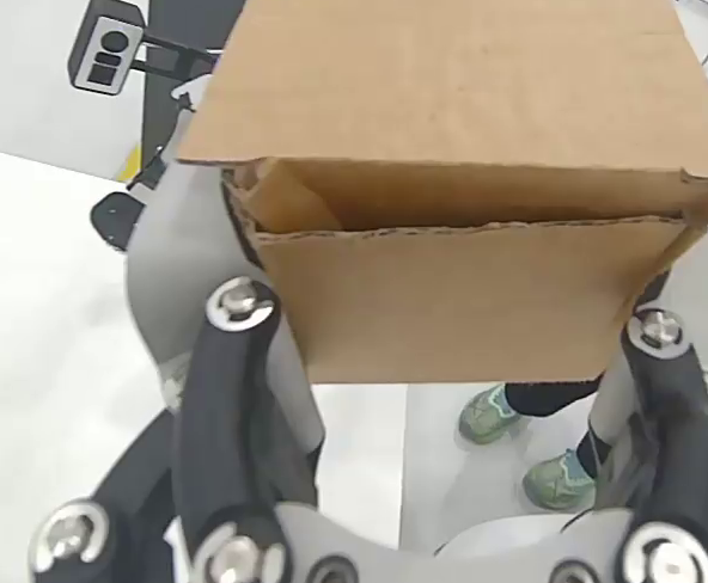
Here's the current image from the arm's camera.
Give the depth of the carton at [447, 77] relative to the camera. 3 inches
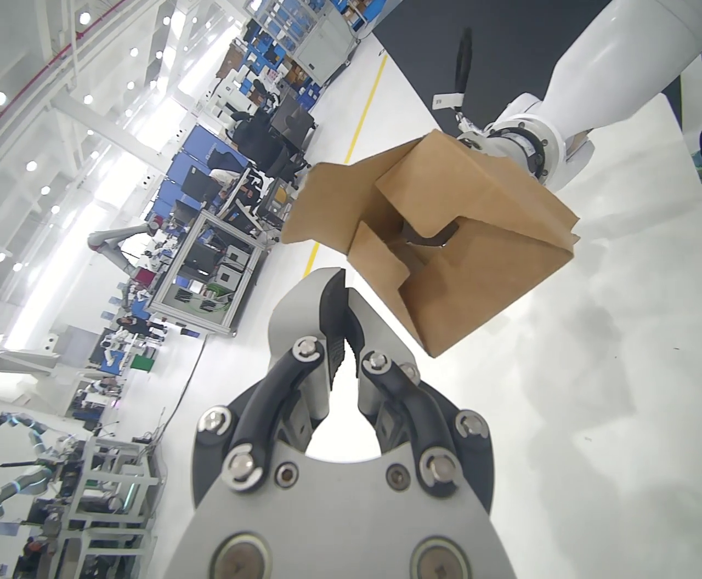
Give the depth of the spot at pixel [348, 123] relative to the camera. 130 inches
